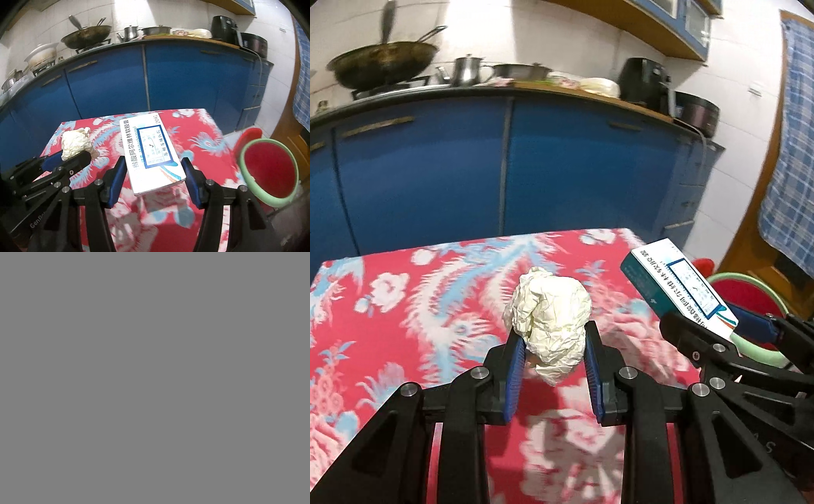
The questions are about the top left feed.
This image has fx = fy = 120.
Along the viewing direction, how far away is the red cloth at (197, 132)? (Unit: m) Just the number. 0.287
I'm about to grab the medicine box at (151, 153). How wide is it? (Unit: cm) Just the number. 4.5
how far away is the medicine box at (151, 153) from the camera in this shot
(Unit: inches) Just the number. 4.1
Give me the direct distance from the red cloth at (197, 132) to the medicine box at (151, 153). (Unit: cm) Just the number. 21.5
